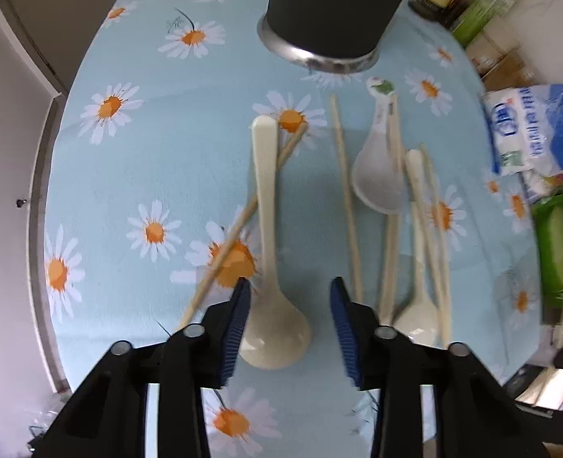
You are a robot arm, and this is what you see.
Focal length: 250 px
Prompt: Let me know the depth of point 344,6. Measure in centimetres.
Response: Point 344,6 sits about 12.0 centimetres away.

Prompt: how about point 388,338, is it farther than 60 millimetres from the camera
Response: yep

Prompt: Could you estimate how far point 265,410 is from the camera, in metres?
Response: Close to 0.131 metres.

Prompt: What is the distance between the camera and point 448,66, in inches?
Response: 8.3 inches, roughly.

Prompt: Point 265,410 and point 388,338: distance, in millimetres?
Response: approx 108 millimetres

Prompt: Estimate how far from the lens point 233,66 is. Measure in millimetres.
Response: It's roughly 171 millimetres from the lens.

